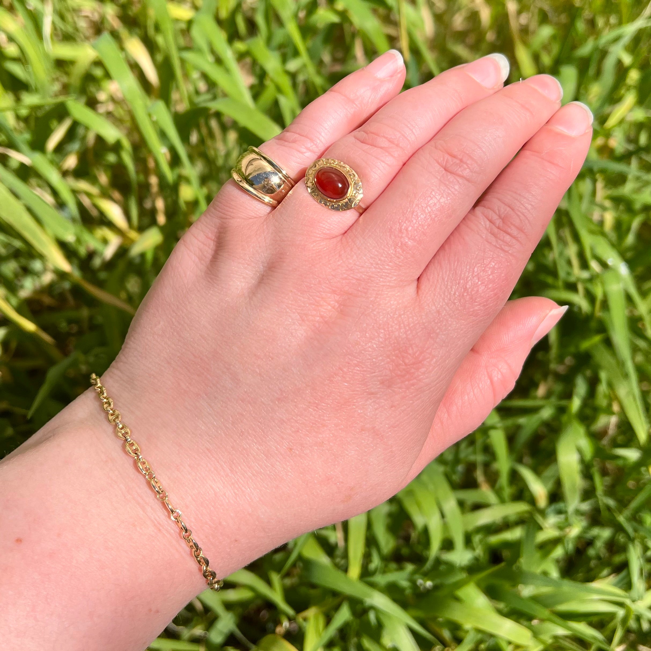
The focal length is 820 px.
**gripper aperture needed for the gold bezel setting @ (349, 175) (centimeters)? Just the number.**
1.3

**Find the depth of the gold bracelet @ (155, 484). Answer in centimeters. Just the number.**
21.7

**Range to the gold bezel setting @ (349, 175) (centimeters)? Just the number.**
22.7

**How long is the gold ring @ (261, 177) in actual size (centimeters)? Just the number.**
1.7

